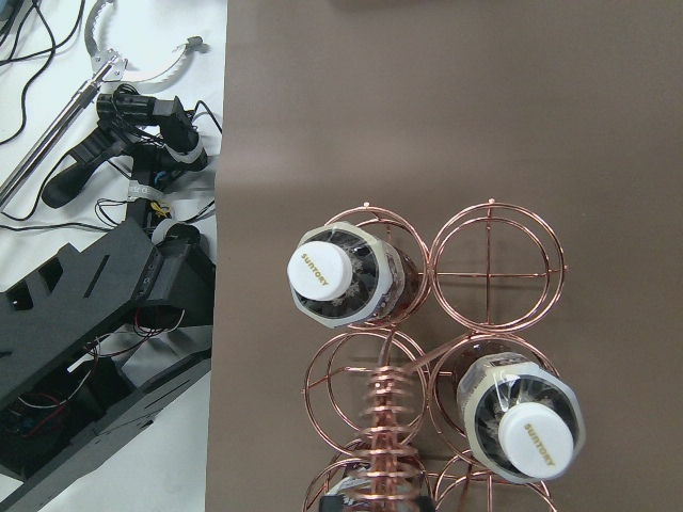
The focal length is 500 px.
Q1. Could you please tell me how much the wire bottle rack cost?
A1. I'm afraid the photo doesn't show what the rack cost.

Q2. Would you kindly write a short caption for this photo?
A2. White-capped bottles sit in a copper-toned wire rack beside black equipment and cables.

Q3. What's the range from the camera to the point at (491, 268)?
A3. about 455 mm

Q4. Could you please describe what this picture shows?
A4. A copper-coloured wire rack with round holders carries bottles with white caps on a brown surface, while black equipment and cables lie on a white surface to the left.

